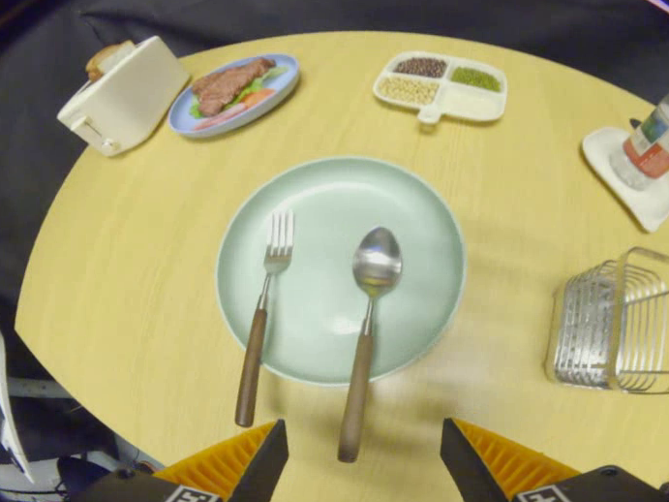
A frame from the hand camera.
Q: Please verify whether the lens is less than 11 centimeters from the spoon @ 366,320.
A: no
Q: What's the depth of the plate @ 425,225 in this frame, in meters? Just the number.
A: 0.239
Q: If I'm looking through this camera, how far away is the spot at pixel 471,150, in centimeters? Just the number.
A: 27.7
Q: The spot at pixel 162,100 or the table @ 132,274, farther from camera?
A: spot at pixel 162,100
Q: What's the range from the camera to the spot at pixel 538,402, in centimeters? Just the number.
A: 16.9
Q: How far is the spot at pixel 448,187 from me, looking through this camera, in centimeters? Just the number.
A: 26.2
